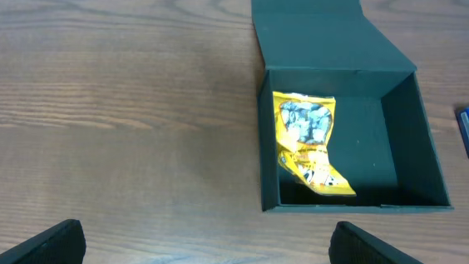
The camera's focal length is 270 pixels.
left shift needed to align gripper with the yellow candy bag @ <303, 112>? no
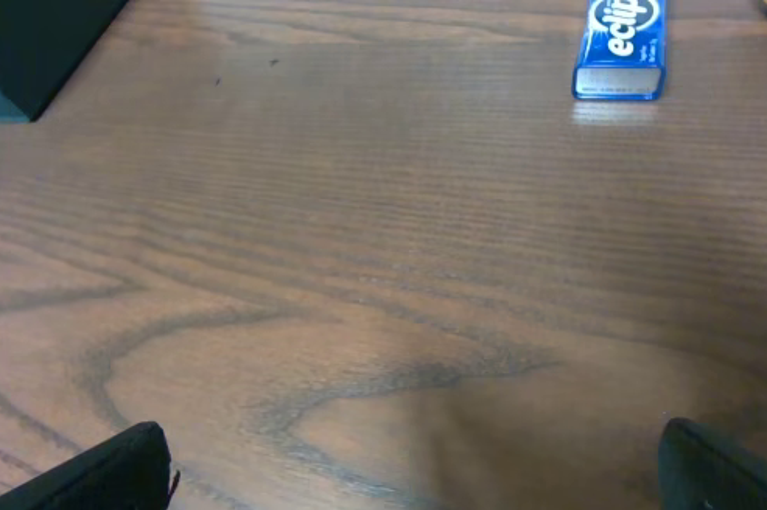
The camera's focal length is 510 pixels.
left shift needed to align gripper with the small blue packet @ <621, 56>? no
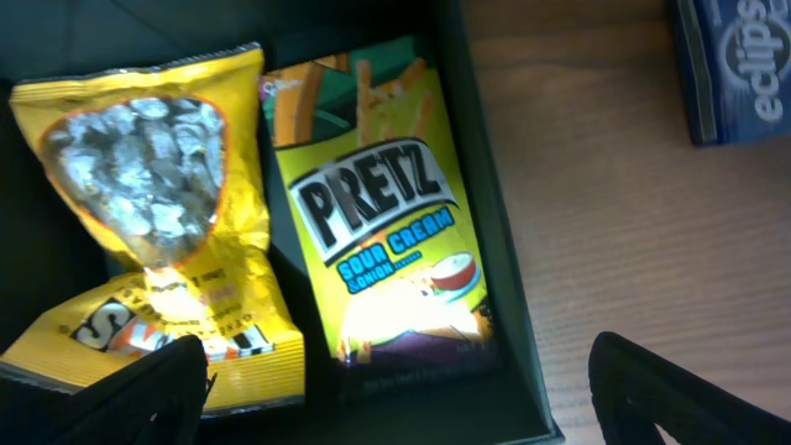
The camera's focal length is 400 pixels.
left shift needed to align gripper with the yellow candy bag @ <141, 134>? yes
